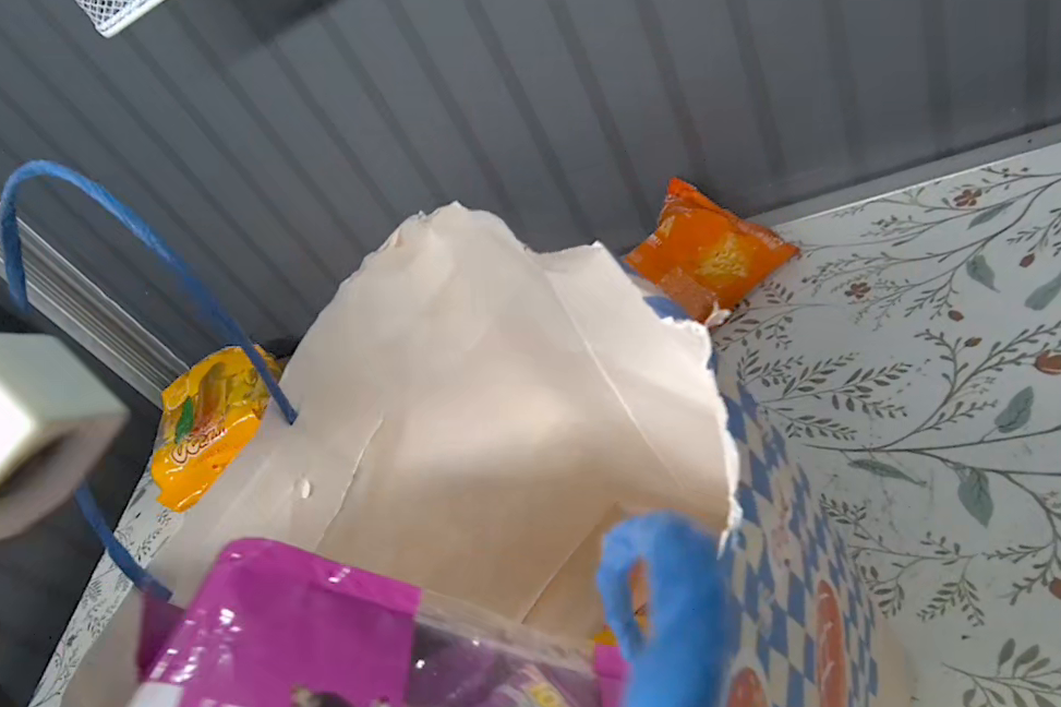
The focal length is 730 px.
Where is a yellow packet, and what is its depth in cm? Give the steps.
Location: (217, 402)
Edges: (153, 479), (251, 365)
Size in the image = √((251 - 153)² + (479 - 365)²) = 150 px
Real size ≈ 14.7 cm
Depth = focal length · real size / size in the image = 730 · 14.7 / 150 = 71.5 cm
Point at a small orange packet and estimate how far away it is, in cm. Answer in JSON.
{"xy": [703, 255], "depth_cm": 55.5}
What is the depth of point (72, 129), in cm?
69.9
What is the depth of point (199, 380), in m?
0.804
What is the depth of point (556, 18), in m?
0.533
